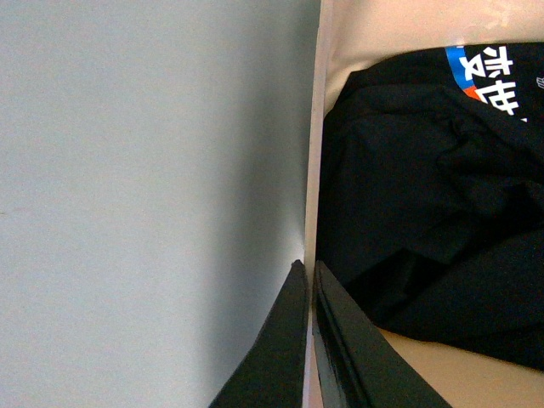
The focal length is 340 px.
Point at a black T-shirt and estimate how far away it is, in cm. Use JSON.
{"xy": [425, 195], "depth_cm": 25.5}
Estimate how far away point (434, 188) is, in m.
0.256
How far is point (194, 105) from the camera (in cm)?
32.2
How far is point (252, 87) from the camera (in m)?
0.321
